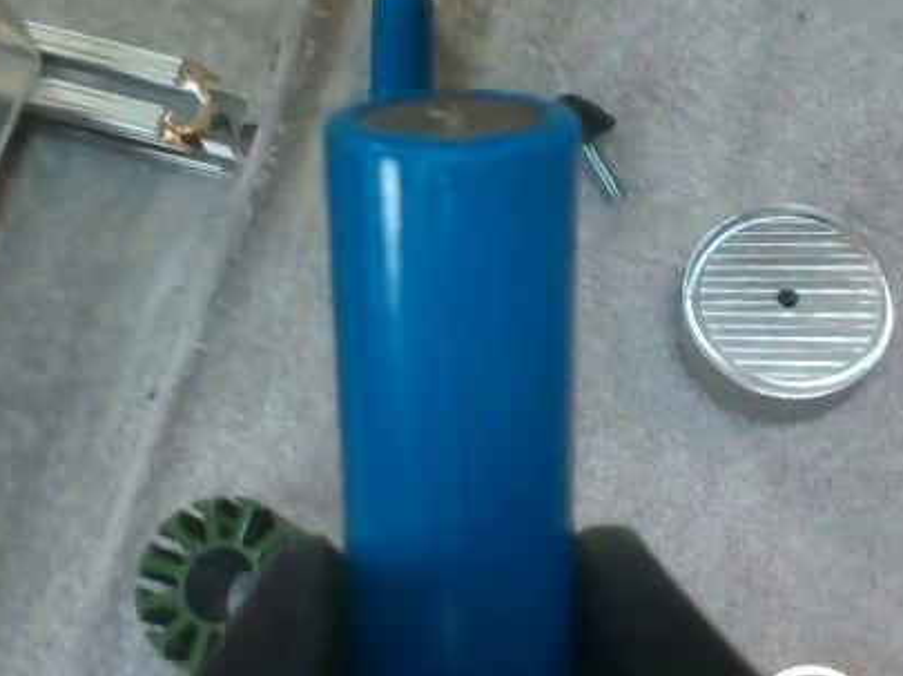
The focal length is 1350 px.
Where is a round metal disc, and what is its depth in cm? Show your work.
Location: (785, 302)
Edges: (683, 304), (892, 304)
Size in the image = 892 - 683 = 209 px
Real size ≈ 4.9 cm
Distance from the camera = focal length × real size / size in the image = 1350 × 4.9 / 209 = 31.7 cm
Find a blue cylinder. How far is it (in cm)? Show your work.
Location: (453, 184)
Edges: (340, 411), (569, 411)
Size in the image = 569 - 340 = 229 px
Real size ≈ 1.4 cm
Distance from the camera = focal length × real size / size in the image = 1350 × 1.4 / 229 = 8.3 cm
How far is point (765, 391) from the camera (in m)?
0.324
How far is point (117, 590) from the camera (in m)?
0.353
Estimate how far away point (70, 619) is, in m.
0.352
